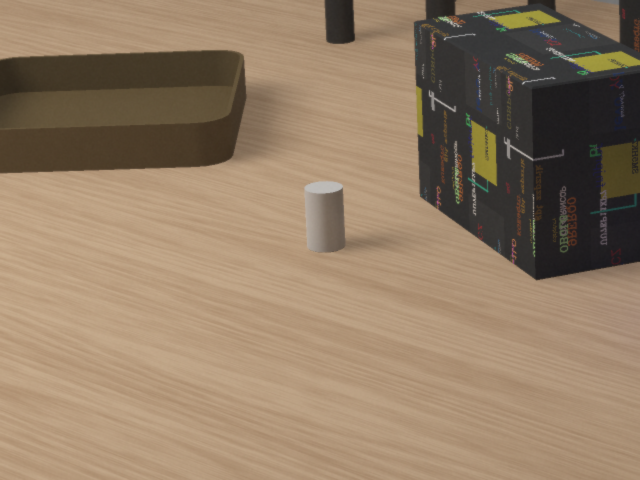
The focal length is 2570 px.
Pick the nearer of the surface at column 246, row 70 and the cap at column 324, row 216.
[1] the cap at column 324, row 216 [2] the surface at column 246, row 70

[1]

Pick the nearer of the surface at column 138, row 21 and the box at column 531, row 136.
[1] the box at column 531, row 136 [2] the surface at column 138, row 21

[1]

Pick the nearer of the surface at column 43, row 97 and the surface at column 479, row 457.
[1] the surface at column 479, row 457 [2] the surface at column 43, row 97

[1]

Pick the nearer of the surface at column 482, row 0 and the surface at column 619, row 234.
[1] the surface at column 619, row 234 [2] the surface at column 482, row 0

[1]

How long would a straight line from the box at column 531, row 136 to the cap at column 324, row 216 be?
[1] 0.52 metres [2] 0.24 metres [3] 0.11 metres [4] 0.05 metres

[3]

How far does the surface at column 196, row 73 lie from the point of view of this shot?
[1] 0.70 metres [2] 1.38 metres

[2]

